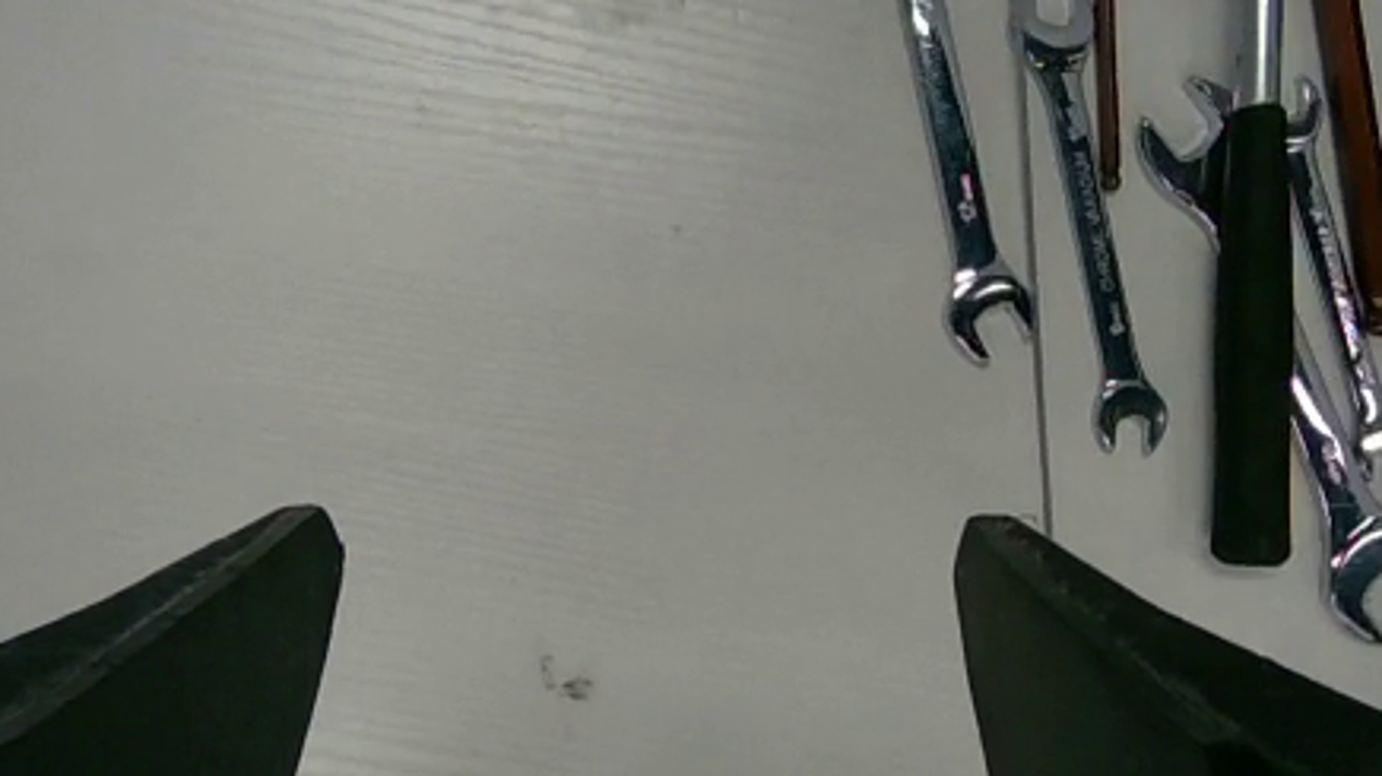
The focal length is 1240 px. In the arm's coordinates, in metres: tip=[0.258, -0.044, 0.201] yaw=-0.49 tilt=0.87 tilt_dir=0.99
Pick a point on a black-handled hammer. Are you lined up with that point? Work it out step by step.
Black-handled hammer: at (1256, 93)
Spot straight below the gripper: (598, 448)
Error right in the picture ≈ 0.181 m
Error up in the picture ≈ 0.100 m
Picture right, in the arm's axes = (cos(yaw), sin(yaw)) = (cos(-0.49), sin(-0.49)) = (0.882, -0.471)
Picture up, in the arm's axes = (-sin(yaw), cos(yaw)) = (0.471, 0.882)
Move = error right * picture right + error up * picture up = 0.181 * (0.882, -0.471) + 0.100 * (0.471, 0.882) = (0.207, 0.003) m
Goal = tip + move = (0.258, -0.044) + (0.207, 0.003) = (0.465, -0.041) m
Distance to move = sqrt(0.207^2 + 0.003^2) = 0.207 m
Lined up (within 0.02 m)? 0.207 >= 0.02, so no
